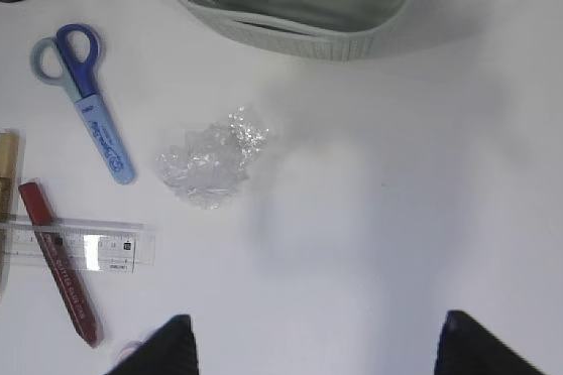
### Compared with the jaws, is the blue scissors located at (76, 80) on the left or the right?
Left.

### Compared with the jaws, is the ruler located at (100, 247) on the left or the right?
Left.

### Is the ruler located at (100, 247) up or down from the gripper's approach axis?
Down.

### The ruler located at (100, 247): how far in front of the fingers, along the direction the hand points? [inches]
About 9.1 inches.

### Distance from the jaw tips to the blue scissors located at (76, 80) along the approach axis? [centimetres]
About 28.1 centimetres.

